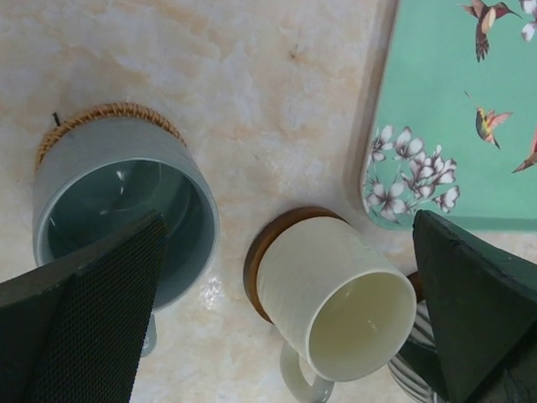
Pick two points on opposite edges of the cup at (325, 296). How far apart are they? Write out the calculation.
Physical size: about 12.3 cm
Edges: (284, 229), (371, 371)
Size in the image = sqrt((371 - 284)^2 + (371 - 229)^2) = 167 px
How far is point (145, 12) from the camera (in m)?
0.28
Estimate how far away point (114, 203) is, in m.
0.29
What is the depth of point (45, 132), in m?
0.27
